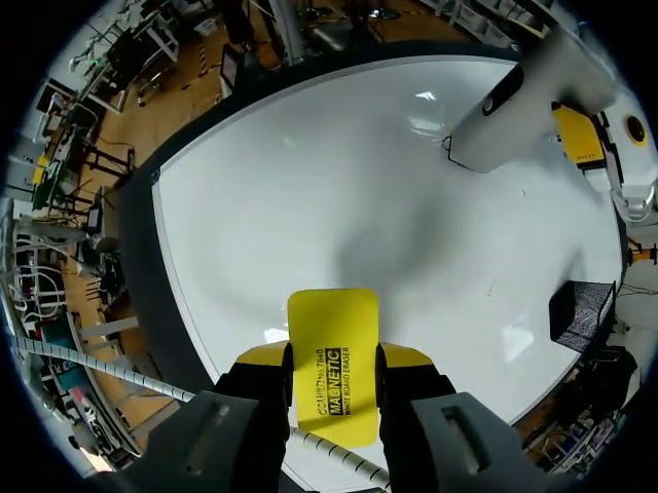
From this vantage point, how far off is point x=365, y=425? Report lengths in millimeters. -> ~92 mm
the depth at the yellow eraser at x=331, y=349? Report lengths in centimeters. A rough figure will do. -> ~10 cm
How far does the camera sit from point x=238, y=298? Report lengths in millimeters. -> ~207 mm
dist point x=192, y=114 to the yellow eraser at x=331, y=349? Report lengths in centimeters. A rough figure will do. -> ~174 cm
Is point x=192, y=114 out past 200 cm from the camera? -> No
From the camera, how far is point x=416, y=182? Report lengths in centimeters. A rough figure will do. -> ~20 cm
